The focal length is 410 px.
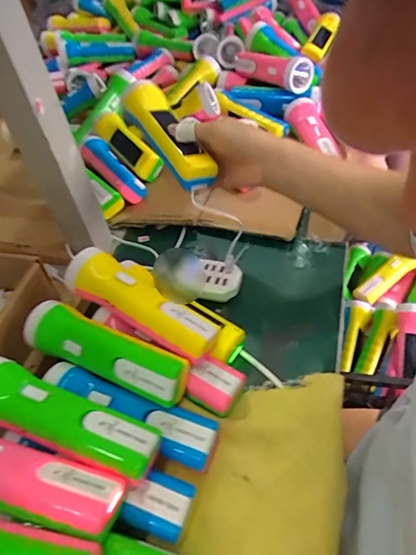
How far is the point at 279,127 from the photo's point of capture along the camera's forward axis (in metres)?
0.638

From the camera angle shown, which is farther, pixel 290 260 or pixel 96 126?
pixel 96 126

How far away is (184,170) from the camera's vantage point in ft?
1.335

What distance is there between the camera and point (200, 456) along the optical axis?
33.5cm

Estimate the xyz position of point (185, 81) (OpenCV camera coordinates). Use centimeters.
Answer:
(-4.0, -34.9, 72.7)

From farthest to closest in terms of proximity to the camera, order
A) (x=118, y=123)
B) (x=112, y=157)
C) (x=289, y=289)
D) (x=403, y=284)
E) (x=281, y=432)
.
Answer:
(x=403, y=284)
(x=118, y=123)
(x=112, y=157)
(x=289, y=289)
(x=281, y=432)

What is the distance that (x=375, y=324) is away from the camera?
752 mm

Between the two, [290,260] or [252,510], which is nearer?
[252,510]

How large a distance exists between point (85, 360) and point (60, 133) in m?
0.225

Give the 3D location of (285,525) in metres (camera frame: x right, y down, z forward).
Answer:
(0.061, 0.194, 0.320)

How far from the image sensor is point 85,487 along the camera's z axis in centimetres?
28.4

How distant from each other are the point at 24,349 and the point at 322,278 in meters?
0.343

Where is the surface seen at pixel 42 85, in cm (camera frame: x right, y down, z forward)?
(-15.4, -17.8, 37.9)

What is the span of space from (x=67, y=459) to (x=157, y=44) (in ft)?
2.818

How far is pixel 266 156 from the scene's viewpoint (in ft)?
1.306

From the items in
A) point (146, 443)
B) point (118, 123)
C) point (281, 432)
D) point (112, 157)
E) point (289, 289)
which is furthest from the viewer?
point (118, 123)

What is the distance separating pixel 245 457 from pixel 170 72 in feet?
2.475

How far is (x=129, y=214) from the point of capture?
22.93 inches

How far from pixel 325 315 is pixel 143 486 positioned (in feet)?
0.843

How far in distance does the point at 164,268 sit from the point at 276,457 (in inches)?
9.92

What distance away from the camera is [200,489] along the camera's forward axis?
33.9cm

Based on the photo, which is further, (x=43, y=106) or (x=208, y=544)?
(x=43, y=106)

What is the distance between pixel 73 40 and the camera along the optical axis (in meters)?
0.894
